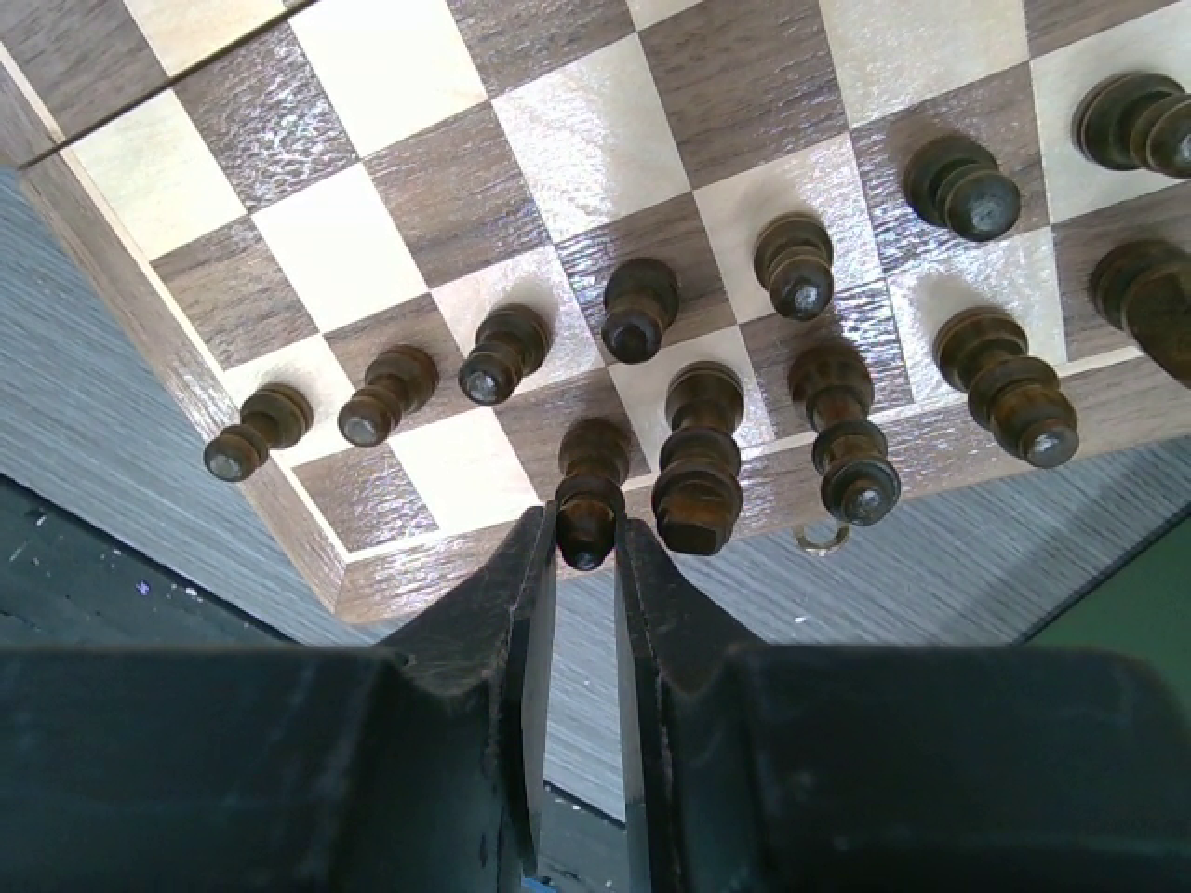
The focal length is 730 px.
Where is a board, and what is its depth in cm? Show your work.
Position in the image: (382, 172)
Edges: (114, 310), (1091, 310)
Size in the image = 1091 - 114 = 977 px
Actual size ≈ 21.8 cm
Depth = focal length · actual size / size in the image = 730 · 21.8 / 977 = 16.3 cm
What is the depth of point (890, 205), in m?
0.138
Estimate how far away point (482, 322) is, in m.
0.156
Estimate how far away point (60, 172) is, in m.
0.160
